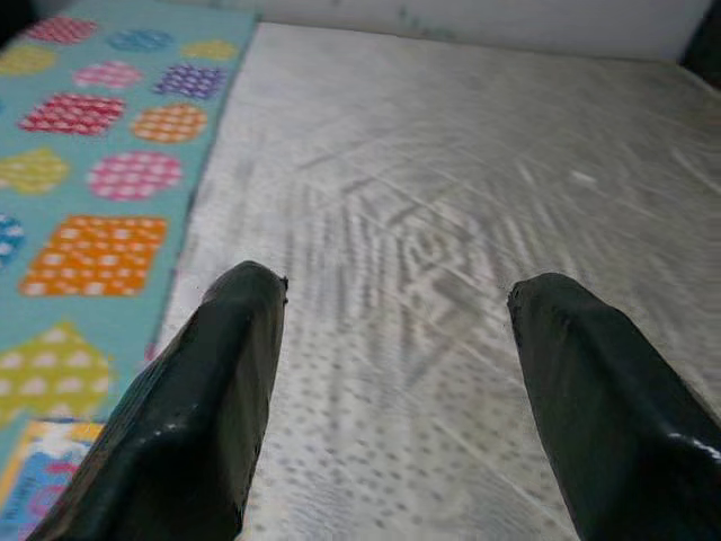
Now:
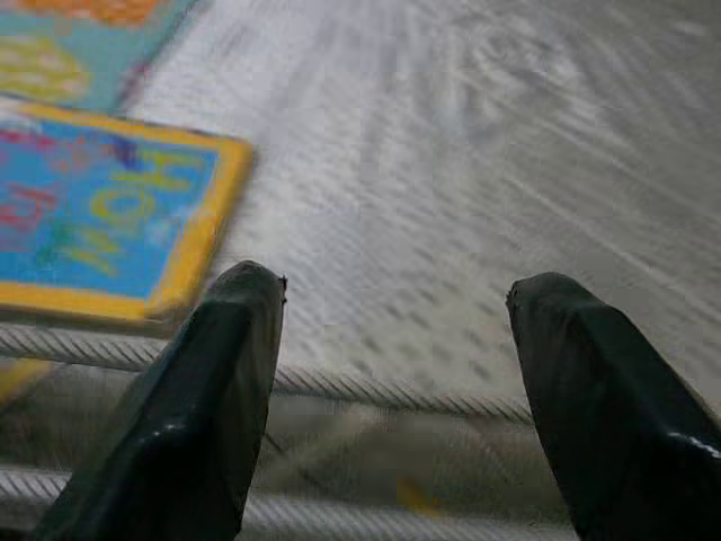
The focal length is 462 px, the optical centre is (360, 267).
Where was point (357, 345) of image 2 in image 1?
out of view
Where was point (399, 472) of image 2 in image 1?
out of view
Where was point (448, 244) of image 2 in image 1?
[401, 509]
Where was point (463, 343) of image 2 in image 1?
out of view
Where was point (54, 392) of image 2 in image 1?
out of view
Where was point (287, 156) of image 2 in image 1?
[278, 429]
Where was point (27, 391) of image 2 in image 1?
out of view
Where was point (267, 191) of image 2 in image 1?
[266, 474]
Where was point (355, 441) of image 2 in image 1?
out of view
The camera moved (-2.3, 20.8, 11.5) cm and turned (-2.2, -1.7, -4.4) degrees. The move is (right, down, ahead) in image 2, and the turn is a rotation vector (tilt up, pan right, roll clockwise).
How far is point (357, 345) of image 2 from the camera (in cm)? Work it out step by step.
Same point in image 1: out of view, so can't triangulate
Depth ≈ 22.6 cm
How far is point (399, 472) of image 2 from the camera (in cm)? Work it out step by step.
Same point in image 1: out of view, so can't triangulate
Depth ≈ 21.6 cm
